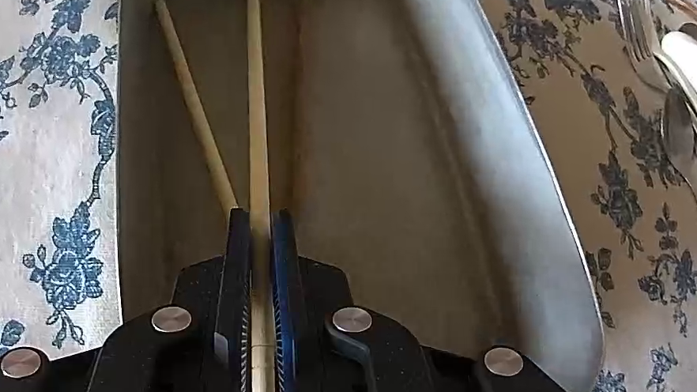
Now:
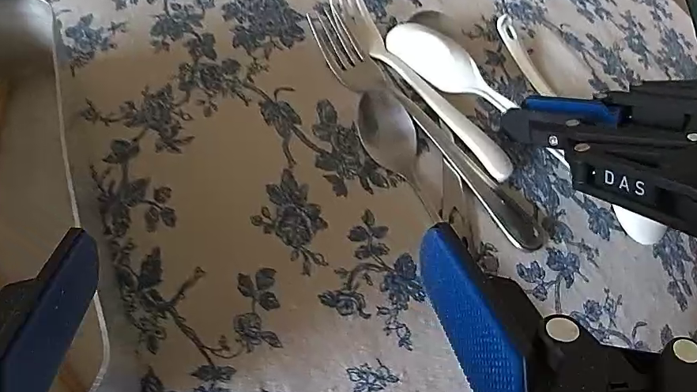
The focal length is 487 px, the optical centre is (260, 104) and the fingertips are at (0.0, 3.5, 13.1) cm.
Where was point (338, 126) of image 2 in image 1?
[640, 116]
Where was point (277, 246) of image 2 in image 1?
[611, 227]
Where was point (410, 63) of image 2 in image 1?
[683, 70]
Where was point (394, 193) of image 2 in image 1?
[679, 191]
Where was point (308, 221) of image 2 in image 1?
[630, 206]
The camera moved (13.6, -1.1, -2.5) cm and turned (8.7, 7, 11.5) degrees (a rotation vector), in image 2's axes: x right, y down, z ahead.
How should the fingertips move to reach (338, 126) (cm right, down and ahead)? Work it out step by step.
Same point in image 1: (640, 116)
Lens distortion: too large to triangulate
Depth by eye ≈ 24.8 cm
Right of the camera = (x - centre x) · depth / focal length = (338 - 260) · 24.8 / 487 = 4.0 cm
Down from the camera = (y - centre y) · depth / focal length = (126 - 104) · 24.8 / 487 = 1.1 cm
Offset = (right, down, depth) - fingertips = (4.0, 1.1, 24.8) - (0.0, 3.5, 13.1) = (4.0, -2.4, 11.7) cm
Between the fingers? no
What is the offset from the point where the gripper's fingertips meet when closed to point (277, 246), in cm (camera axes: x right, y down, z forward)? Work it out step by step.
Same point in image 1: (611, 227)
Lens distortion: too large to triangulate
Depth by eye ≈ 20.4 cm
Right of the camera ≈ 0.7 cm
Down from the camera ≈ 6.1 cm
Offset = (right, down, depth) - fingertips = (0.7, 6.1, 20.4) - (0.0, 3.5, 13.1) = (0.7, 2.6, 7.3) cm
Between the fingers? no
